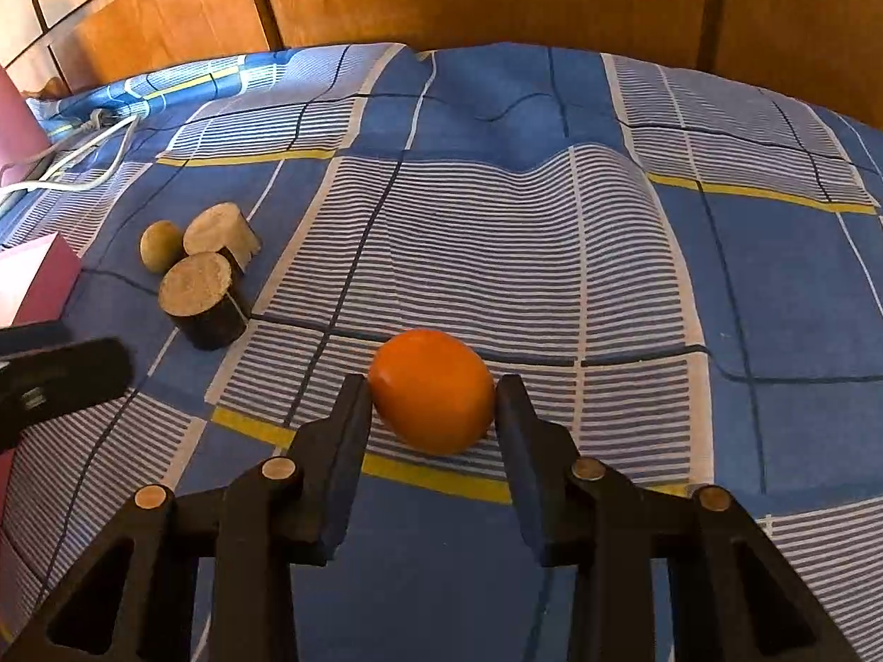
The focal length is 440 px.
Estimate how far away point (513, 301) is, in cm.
16.2
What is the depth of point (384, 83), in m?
0.262
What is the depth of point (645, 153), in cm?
20.9
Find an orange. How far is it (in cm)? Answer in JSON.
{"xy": [433, 390], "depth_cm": 11.4}
